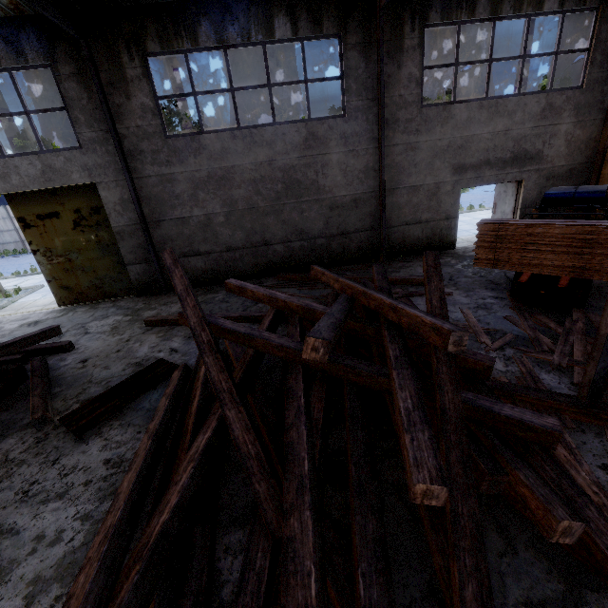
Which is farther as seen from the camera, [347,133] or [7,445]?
[347,133]

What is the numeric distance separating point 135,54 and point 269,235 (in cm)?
604

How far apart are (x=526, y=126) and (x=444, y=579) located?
512 inches

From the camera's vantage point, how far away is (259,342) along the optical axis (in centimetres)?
451

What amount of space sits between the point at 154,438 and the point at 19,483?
2283mm

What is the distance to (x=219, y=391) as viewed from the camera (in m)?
3.83

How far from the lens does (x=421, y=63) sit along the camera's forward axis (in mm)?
9188

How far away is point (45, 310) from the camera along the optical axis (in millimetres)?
10875

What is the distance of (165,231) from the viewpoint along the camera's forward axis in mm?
10203

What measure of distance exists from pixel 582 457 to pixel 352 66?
10.5 m

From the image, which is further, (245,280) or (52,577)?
(245,280)

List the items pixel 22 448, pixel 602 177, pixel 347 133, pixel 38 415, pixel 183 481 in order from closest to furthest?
pixel 183 481
pixel 22 448
pixel 38 415
pixel 347 133
pixel 602 177

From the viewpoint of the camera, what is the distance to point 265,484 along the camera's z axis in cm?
305

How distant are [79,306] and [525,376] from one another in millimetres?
13016

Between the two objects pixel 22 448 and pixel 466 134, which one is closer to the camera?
pixel 22 448

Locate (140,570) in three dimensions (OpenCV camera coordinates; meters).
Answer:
(-1.32, 2.15, 2.46)

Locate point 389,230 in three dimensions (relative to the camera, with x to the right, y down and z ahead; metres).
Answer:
(3.14, -2.69, 11.10)

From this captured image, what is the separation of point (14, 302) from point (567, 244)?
59.5 feet

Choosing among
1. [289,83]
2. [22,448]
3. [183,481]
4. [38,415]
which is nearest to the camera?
[183,481]

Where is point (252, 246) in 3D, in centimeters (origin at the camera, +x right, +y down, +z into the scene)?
(-183, -203, 1074)

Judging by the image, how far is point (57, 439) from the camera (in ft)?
16.1

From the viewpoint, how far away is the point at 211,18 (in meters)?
8.22

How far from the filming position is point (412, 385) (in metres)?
3.22
